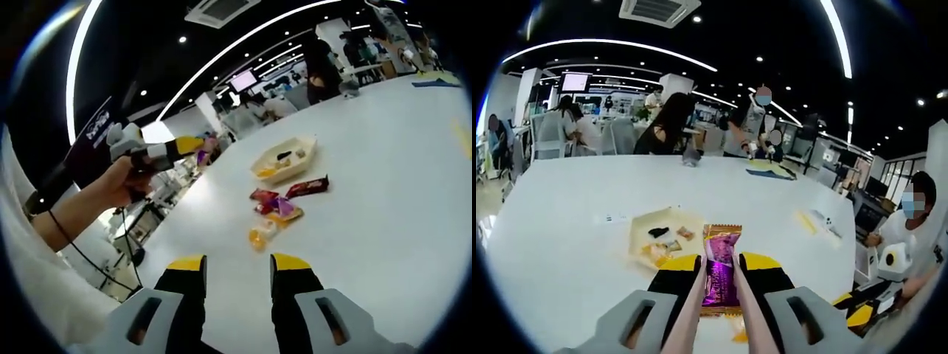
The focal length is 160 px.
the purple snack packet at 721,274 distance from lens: 93 mm
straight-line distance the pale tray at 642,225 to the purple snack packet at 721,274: 321 mm
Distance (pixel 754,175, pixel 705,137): 3671 mm
